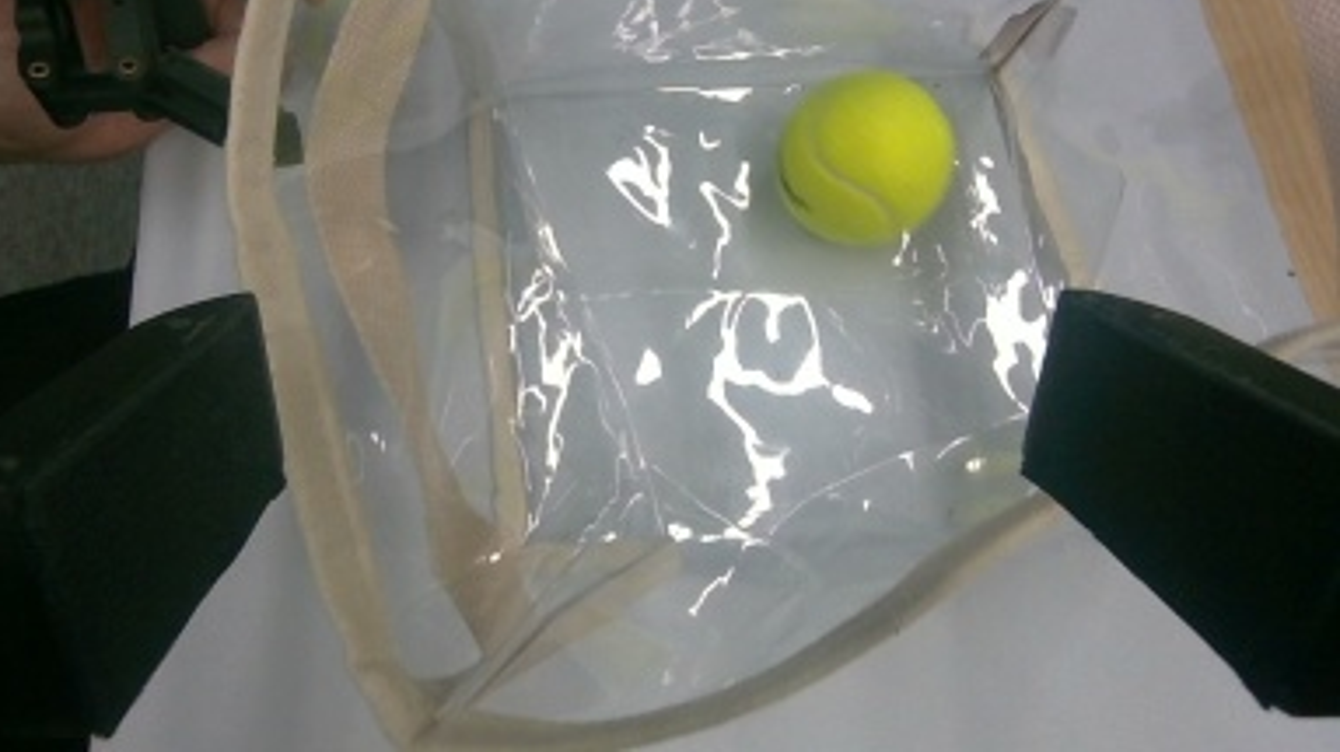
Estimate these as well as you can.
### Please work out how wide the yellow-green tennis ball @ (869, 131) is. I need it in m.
0.061 meters

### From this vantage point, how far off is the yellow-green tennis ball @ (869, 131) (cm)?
26.9 centimeters

